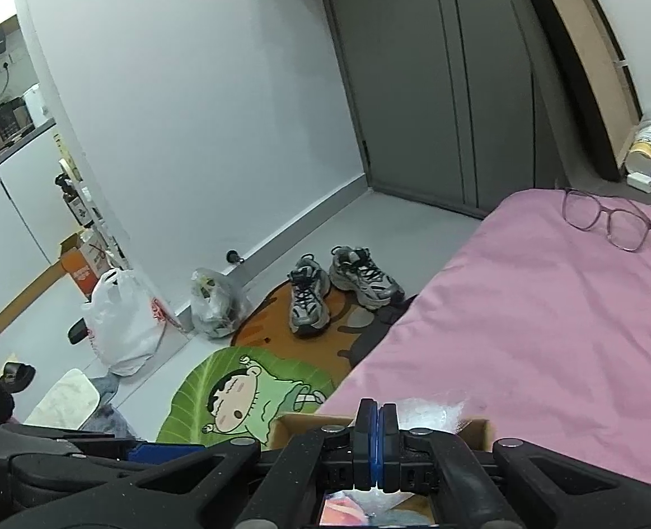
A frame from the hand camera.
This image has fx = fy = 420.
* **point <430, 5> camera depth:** 1049mm
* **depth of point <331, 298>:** 1253mm
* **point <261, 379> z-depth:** 1078mm
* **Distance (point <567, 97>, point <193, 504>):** 785mm
